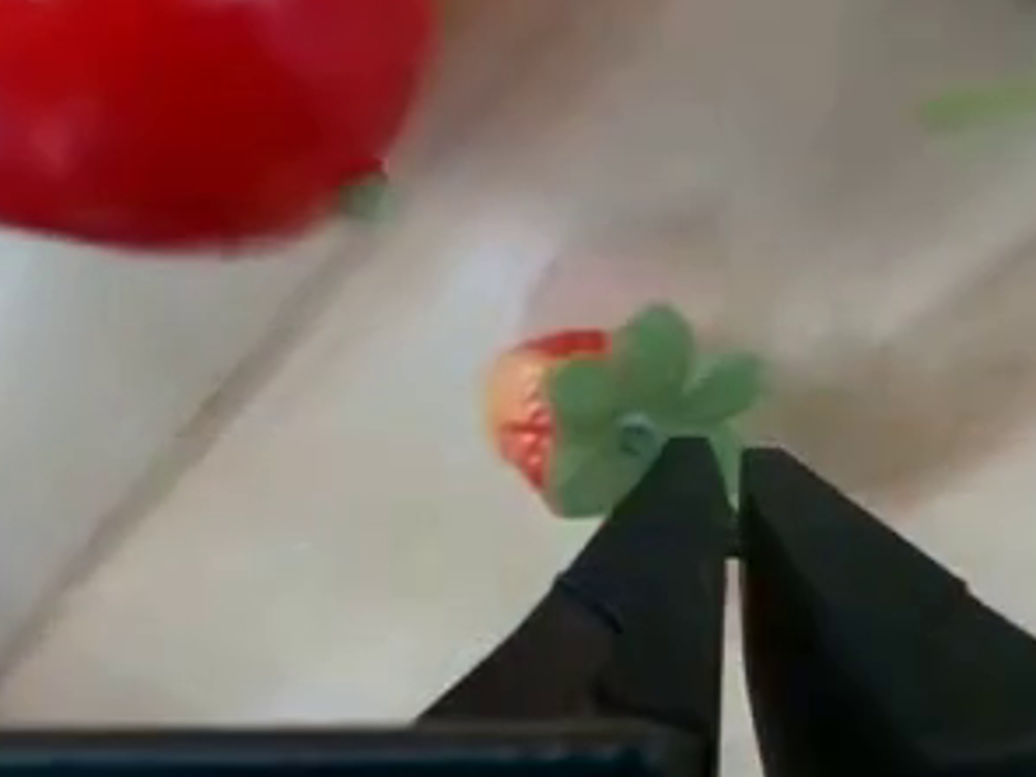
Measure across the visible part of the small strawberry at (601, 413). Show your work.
Actual size ≈ 3.5 cm
Opposite edges: (492, 428), (762, 393)
Size in pixels = sqrt((762 - 492)^2 + (428 - 393)^2) = 272 px
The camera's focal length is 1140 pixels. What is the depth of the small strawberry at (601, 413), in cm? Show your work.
Distance = focal length * actual size / size in pixels = 1140 * 3.5 / 272 = 14.7 cm
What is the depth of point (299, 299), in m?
0.15
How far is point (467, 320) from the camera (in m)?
0.15
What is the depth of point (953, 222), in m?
0.13
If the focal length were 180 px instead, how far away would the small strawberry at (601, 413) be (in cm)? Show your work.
Distance = focal length * actual size / size in pixels = 180 * 3.5 / 272 = 2.3 cm
